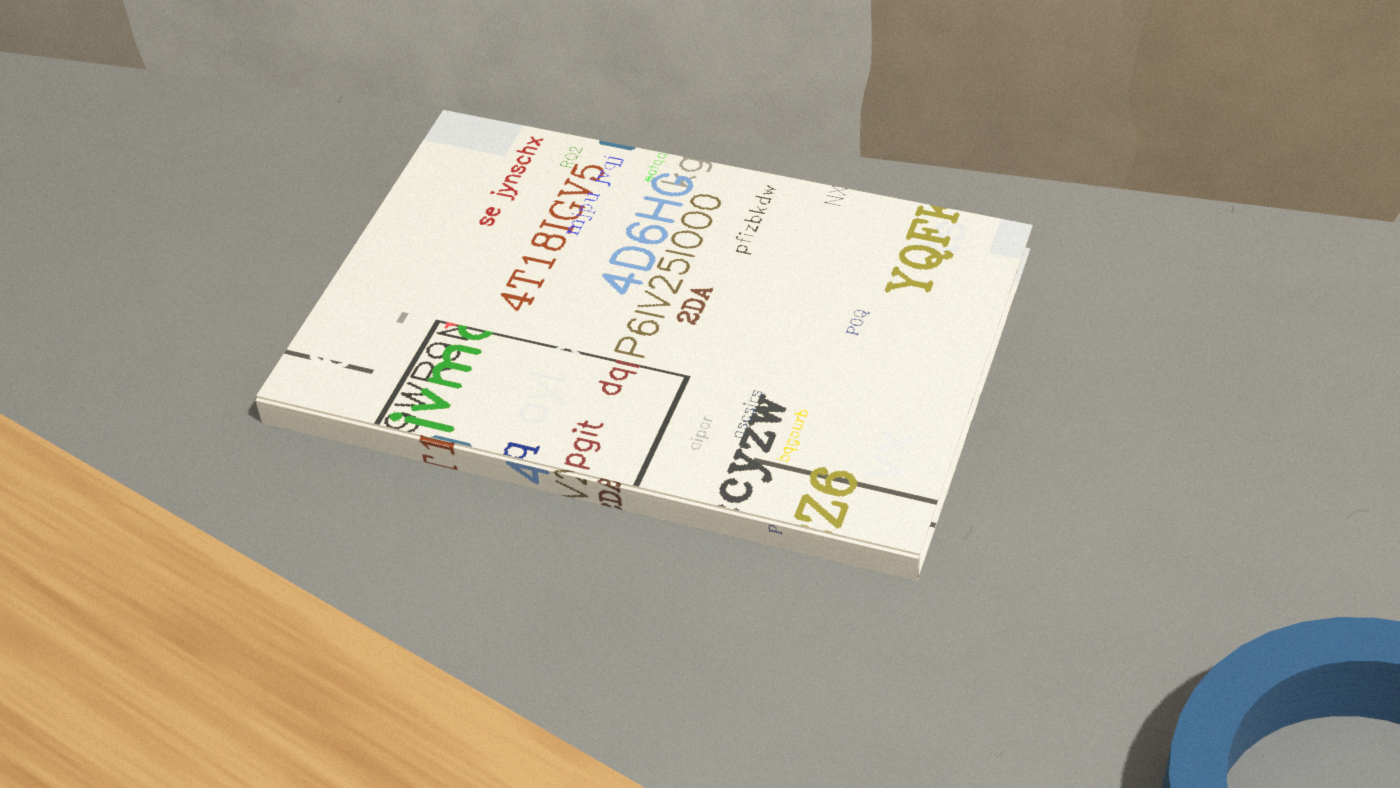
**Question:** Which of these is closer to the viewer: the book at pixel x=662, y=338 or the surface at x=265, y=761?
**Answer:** the surface at x=265, y=761

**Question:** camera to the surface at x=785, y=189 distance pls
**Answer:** 66.0 centimetres

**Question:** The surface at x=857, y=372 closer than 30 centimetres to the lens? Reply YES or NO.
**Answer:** NO

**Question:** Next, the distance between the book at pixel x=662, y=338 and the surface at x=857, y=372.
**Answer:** 5.9 centimetres

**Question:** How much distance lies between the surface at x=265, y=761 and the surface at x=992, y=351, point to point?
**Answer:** 24.1 centimetres

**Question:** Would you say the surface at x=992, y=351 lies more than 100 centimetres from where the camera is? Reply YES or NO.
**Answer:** NO

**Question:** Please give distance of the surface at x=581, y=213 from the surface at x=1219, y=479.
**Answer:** 21.2 centimetres

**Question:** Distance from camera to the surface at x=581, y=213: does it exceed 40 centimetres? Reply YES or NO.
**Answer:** YES

